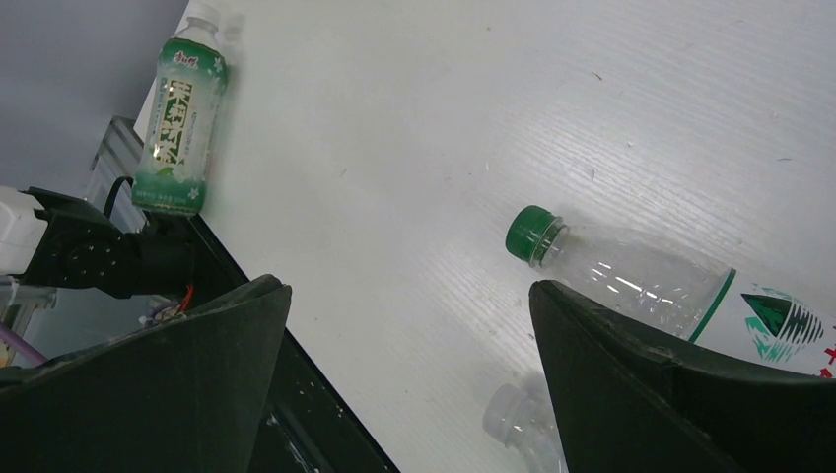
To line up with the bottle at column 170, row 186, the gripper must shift left.
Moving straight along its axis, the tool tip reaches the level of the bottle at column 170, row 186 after 9 inches.
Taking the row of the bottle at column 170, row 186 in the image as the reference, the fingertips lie below it.
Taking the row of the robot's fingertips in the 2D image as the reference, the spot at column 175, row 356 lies below it.
